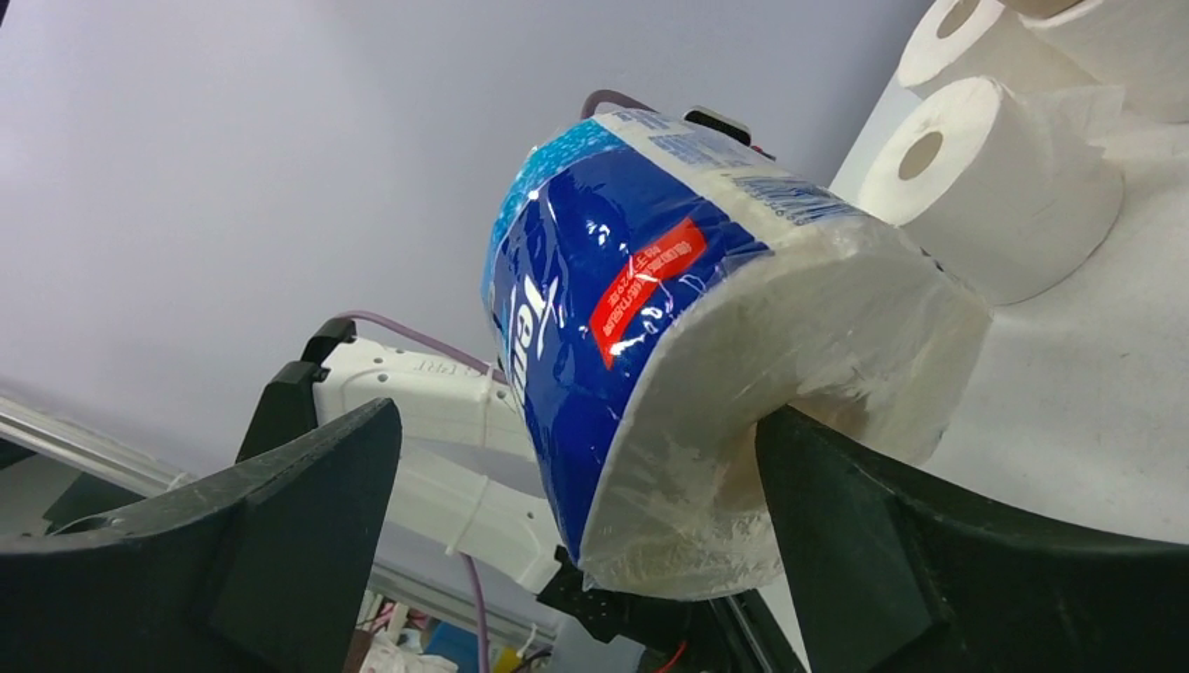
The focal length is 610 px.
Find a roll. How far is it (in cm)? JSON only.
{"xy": [989, 181], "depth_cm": 34.3}
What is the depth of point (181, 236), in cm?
71.3
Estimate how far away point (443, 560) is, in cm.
83.3
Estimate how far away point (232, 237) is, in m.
0.720
